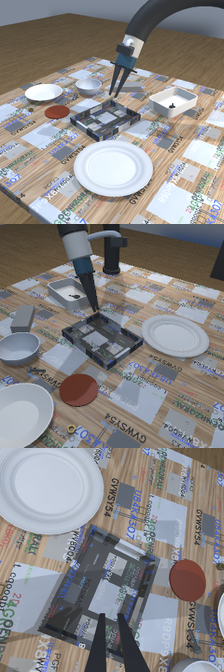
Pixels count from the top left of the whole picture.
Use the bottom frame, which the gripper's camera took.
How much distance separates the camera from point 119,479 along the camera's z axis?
12.23 inches

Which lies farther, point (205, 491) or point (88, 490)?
point (205, 491)

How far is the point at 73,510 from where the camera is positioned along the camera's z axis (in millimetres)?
260

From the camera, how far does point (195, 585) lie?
0.32m

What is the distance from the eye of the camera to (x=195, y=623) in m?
0.30

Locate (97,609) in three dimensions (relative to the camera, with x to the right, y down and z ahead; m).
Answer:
(-0.027, 0.092, 0.248)

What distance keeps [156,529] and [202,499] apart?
0.17 meters

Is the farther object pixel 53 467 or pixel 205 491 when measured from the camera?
pixel 205 491

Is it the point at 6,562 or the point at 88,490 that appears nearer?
the point at 6,562

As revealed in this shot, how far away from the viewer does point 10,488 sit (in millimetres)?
234

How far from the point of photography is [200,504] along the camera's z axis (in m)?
0.37

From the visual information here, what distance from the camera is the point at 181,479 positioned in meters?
0.36

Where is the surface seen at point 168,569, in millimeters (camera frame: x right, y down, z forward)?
(122, 20, 308)

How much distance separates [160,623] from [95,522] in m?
0.24

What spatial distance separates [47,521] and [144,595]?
225 mm

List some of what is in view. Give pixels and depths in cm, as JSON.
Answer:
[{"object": "nut", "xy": [221, 566], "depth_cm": 33.9}, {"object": "plate", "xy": [43, 487], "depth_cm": 25.5}, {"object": "bolt", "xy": [195, 646], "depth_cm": 28.4}, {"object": "coaster", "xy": [187, 580], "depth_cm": 31.2}, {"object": "tray", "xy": [101, 589], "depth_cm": 25.6}]

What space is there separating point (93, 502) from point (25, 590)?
20.8cm

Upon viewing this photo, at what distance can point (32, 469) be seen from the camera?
0.835 ft
